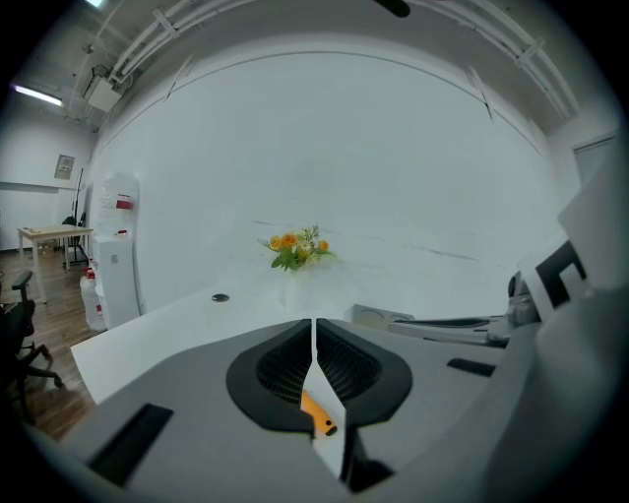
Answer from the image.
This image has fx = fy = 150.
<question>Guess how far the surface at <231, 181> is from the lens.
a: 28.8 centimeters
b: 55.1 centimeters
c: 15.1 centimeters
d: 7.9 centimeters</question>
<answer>b</answer>
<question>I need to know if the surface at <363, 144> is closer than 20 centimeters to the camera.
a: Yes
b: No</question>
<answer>b</answer>
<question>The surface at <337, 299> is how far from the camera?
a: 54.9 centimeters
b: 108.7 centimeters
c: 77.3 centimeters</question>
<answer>a</answer>
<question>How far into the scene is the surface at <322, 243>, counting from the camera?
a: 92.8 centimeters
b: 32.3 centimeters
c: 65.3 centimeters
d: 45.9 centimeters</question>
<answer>d</answer>
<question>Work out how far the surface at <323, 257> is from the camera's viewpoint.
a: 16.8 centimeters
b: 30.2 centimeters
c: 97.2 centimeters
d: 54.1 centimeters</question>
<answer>d</answer>
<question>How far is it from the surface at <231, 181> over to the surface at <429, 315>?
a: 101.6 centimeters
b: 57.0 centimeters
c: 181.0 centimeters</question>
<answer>a</answer>
